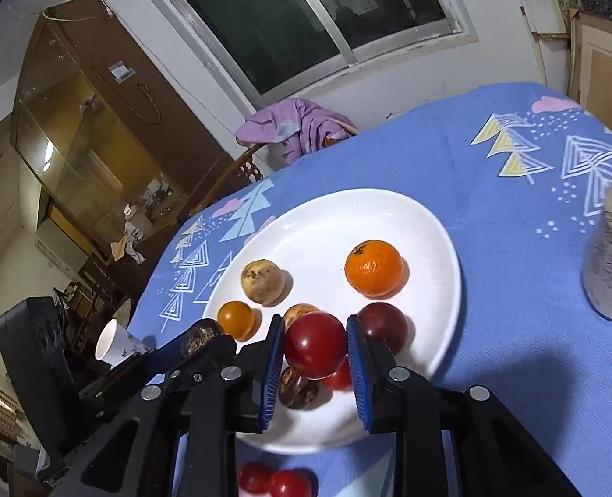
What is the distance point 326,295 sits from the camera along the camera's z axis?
25.0cm

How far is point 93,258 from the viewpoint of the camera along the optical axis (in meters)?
1.480

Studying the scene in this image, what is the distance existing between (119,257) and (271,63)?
1410mm

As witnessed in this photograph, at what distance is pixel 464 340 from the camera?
0.159 m

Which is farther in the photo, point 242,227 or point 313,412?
point 242,227

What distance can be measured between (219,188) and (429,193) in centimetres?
96.5

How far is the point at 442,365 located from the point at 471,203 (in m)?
0.159

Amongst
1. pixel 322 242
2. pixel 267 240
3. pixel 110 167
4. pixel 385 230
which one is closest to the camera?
pixel 385 230

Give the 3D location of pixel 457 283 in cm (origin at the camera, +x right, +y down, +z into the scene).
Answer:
(9.7, 2.2, 15.3)

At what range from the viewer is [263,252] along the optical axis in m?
0.324

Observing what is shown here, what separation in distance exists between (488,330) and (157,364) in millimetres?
250

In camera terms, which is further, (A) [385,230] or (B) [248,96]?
(B) [248,96]

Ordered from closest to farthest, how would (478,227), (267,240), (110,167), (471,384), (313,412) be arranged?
1. (471,384)
2. (313,412)
3. (478,227)
4. (267,240)
5. (110,167)

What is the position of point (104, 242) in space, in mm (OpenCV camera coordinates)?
(-1561, -57, 1655)

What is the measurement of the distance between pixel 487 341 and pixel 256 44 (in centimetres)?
149.0

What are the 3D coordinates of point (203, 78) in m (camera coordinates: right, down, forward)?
(-0.520, -0.855, 1.092)

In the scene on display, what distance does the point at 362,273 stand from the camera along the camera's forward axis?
19.9 cm

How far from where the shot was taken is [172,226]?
1.070m

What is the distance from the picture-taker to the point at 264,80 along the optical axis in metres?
1.226

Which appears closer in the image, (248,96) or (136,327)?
(136,327)

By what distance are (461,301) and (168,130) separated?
133.4 centimetres

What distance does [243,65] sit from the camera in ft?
3.821

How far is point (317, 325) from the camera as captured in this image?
0.381 feet
